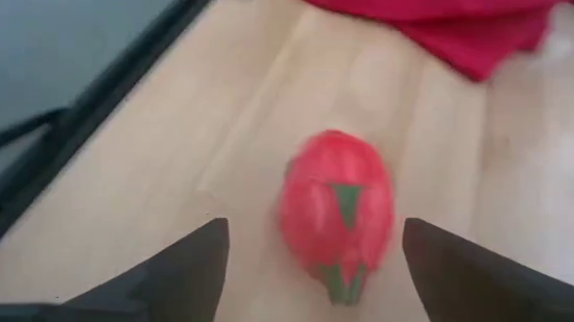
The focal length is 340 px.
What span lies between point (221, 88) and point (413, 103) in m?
0.120

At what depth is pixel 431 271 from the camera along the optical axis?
89 mm

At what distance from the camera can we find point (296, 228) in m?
0.110

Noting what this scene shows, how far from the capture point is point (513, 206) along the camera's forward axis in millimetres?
190

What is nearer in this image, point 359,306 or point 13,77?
point 359,306

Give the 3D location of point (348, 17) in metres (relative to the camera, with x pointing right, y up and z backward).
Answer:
(0.044, 0.104, -0.246)

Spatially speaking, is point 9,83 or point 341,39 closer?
point 9,83

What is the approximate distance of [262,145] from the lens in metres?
0.179

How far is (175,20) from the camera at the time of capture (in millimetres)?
213

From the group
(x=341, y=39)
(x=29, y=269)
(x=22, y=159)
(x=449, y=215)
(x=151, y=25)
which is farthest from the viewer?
(x=341, y=39)

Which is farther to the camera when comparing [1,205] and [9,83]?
[9,83]

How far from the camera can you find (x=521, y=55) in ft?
0.860

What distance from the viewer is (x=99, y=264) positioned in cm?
13.7

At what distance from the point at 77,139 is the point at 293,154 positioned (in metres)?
0.106

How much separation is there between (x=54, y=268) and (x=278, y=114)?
0.413 ft

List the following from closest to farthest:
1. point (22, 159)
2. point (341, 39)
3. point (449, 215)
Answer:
point (22, 159)
point (449, 215)
point (341, 39)

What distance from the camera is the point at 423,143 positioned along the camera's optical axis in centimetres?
20.0

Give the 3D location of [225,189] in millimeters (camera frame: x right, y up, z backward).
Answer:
(-29, -14, -164)

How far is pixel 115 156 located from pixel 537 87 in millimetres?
285

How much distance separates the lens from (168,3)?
0.218m

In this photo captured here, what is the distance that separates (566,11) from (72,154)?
407mm

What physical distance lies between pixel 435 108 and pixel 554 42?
157mm

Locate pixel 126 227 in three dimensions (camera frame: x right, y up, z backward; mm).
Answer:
(-70, -29, -146)
